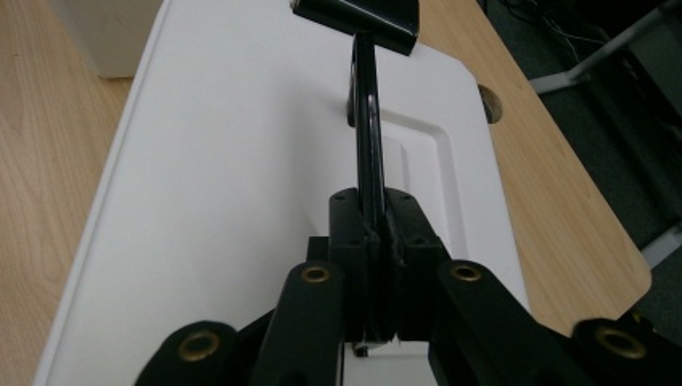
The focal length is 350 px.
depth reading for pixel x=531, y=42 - 1494mm
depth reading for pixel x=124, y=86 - 269mm
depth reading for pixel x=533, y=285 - 322mm
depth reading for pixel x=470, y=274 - 71mm
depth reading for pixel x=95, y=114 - 254mm
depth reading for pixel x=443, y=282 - 68mm
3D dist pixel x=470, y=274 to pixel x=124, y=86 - 294mm
